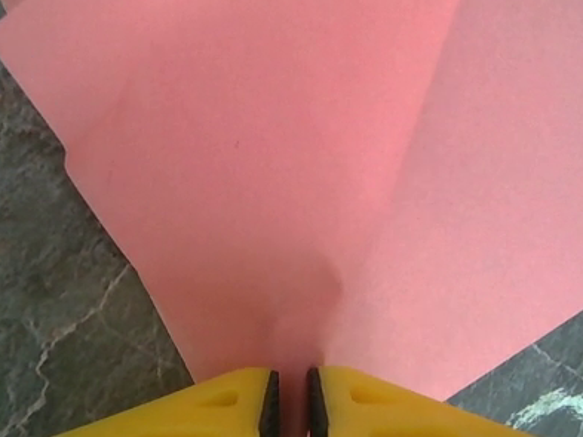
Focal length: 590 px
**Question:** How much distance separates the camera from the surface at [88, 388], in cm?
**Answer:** The surface at [88, 388] sits about 8.7 cm away.

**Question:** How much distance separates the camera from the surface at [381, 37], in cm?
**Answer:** The surface at [381, 37] sits about 9.1 cm away.

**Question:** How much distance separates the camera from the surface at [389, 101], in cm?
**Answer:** The surface at [389, 101] sits about 9.4 cm away.

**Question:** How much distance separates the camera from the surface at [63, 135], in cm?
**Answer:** The surface at [63, 135] sits about 7.9 cm away.

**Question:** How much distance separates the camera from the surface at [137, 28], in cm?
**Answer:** The surface at [137, 28] sits about 7.9 cm away.

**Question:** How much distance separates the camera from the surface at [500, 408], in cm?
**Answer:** The surface at [500, 408] sits about 11.4 cm away.

